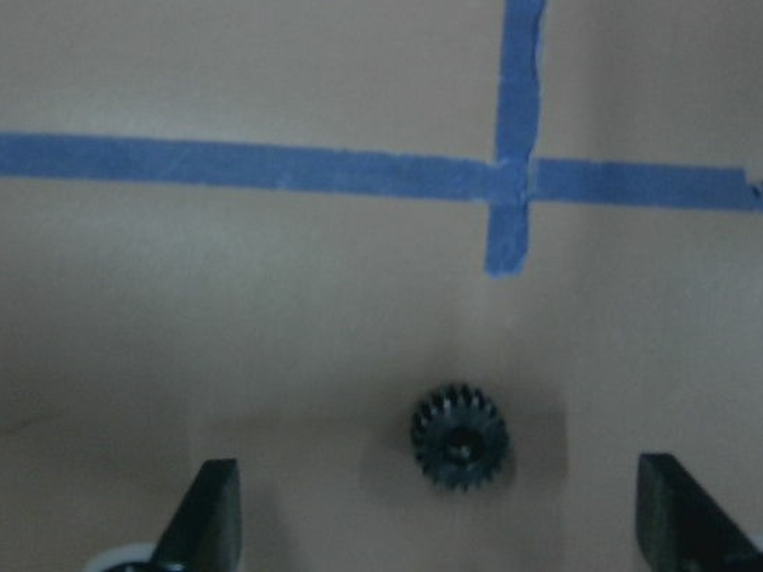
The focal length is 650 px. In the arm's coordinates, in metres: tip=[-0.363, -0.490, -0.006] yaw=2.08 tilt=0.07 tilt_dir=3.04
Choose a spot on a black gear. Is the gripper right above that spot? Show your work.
Black gear: pixel (458, 432)
Where the gripper would land: (433, 471)
Gap right in the image ≈ 0.006 m
Gap up in the image ≈ 0.013 m
Image right, in the arm's axes = (cos(yaw), sin(yaw)) = (cos(2.08), sin(2.08)) = (-0.487, 0.873)
Image up, in the arm's axes = (-sin(yaw), cos(yaw)) = (-0.873, -0.487)
Move = gap right × image right + gap up × image up = 0.006 × (-0.487, 0.873) + 0.013 × (-0.873, -0.487) = (-0.014, -0.001) m
Target = tip + move = (-0.363, -0.490) + (-0.014, -0.001) = (-0.377, -0.491) m
Length of the move = √((-0.014)² + (-0.001)²) = 0.014 m
Lined up (within 0.02 m)? 0.014 < 0.02, so yes
